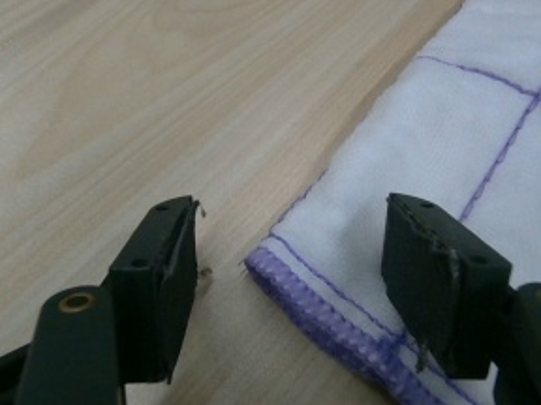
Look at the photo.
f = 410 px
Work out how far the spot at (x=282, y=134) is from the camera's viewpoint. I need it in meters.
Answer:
About 0.132 m from the camera.
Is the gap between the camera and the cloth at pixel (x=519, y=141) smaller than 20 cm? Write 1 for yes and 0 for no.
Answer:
1
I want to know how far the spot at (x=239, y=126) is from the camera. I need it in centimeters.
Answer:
I'd estimate 13.2 cm.
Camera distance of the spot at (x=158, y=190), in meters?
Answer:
Around 0.119 m.
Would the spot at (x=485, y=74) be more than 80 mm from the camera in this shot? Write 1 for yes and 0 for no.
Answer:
1
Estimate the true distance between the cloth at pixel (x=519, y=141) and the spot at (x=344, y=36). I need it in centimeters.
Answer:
~7.2 cm
